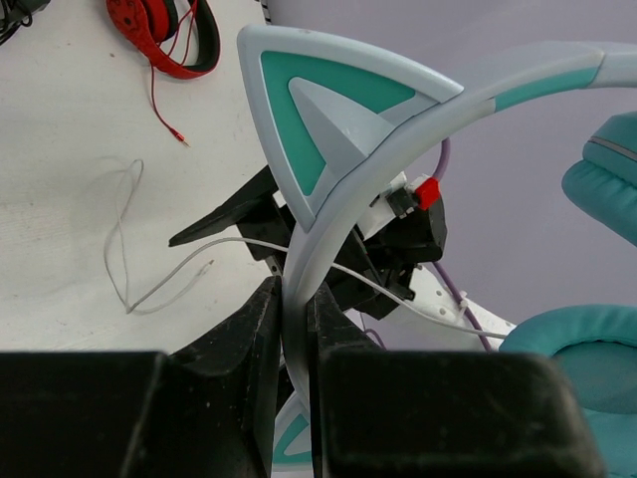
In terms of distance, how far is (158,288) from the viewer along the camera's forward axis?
0.537 metres

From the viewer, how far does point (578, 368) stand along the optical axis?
16.8 cm

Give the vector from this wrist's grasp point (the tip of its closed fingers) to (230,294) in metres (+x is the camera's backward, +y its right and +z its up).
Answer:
(-0.491, -0.127, -0.068)

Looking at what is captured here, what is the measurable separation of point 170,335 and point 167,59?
0.388 metres

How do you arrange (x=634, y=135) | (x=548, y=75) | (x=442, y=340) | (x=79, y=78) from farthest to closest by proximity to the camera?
(x=79, y=78)
(x=442, y=340)
(x=634, y=135)
(x=548, y=75)

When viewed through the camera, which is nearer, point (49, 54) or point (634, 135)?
point (634, 135)

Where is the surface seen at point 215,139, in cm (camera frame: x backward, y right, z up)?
(-66.2, -16.2, 17.4)

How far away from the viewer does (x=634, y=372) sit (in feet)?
0.522

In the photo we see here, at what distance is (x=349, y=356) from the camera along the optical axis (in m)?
0.034

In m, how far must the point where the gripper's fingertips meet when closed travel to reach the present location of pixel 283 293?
0.025

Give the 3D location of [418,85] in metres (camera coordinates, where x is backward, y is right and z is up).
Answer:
(-0.093, 0.026, 0.038)

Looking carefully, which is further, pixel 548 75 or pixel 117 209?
pixel 117 209

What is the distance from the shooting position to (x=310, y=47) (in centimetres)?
9.1

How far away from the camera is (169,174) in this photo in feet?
1.893

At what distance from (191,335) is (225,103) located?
403mm

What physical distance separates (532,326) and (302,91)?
161 mm

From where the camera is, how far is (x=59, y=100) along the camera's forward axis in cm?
46.3

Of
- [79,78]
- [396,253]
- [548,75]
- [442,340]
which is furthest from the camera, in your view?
[79,78]

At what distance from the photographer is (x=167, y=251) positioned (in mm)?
556

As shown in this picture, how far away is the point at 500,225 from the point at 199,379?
78.3 cm

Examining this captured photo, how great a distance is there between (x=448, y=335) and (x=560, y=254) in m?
0.388

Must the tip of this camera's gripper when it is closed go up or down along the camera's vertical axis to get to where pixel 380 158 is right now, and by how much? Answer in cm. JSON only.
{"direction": "up", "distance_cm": 3.8}

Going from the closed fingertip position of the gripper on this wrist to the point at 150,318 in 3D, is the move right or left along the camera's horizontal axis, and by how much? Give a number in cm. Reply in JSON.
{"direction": "left", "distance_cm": 20.9}

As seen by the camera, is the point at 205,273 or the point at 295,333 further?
the point at 205,273

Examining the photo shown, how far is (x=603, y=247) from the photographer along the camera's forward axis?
65.1 centimetres

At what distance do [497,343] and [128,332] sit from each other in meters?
0.443

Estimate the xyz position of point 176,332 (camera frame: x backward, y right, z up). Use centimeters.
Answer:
(-54.9, -18.9, -12.6)
